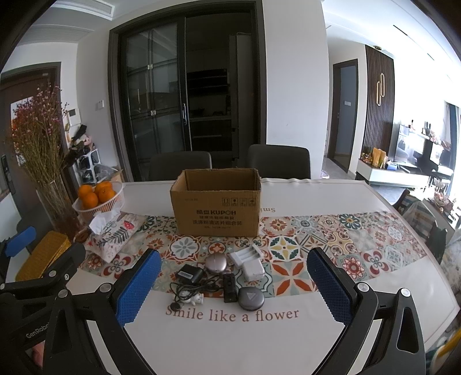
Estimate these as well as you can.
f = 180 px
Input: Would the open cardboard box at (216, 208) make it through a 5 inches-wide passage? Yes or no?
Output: no
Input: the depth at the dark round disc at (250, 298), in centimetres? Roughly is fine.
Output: 31
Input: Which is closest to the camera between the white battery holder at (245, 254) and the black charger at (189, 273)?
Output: black charger
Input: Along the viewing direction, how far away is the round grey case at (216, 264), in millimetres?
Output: 389
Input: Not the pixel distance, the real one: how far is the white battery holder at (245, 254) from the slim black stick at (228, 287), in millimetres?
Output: 116
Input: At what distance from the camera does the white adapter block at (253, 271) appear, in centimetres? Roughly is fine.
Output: 37
